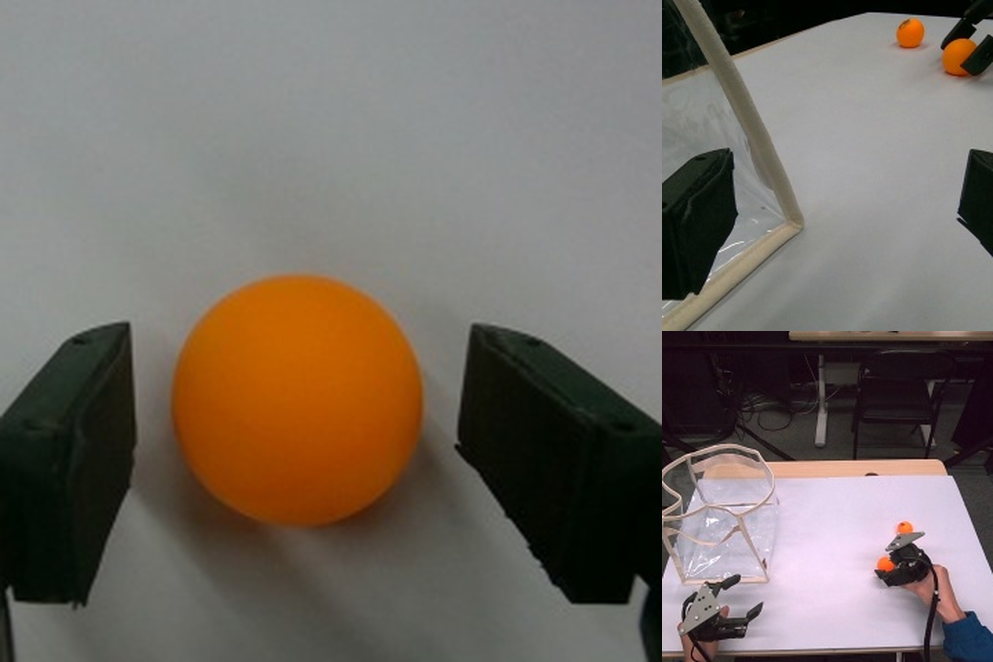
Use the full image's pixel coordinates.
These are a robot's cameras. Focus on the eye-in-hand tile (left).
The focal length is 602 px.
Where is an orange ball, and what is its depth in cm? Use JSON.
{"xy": [298, 401], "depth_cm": 8.3}
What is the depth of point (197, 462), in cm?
9.3
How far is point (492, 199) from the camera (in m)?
0.136
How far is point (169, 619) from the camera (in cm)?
10.5
